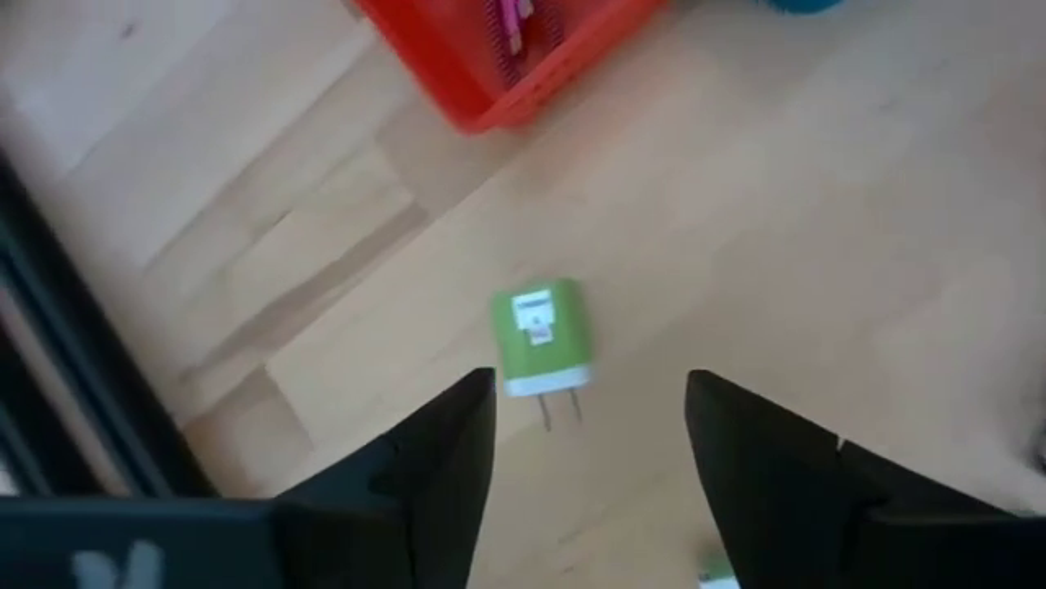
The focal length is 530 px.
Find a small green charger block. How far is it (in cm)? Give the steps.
Location: (540, 318)
Opposite edges: (532, 286), (554, 391)
Apparent size = √((554 − 532)² + (391 − 286)²) = 107 px
Actual size ≈ 3.9 cm
Depth = focal length × actual size ÷ apparent size = 530 × 3.9 ÷ 107 = 19.3 cm
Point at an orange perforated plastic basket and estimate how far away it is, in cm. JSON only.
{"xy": [433, 30], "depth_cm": 21.8}
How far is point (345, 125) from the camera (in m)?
0.23
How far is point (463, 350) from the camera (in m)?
0.23
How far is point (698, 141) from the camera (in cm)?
20.9
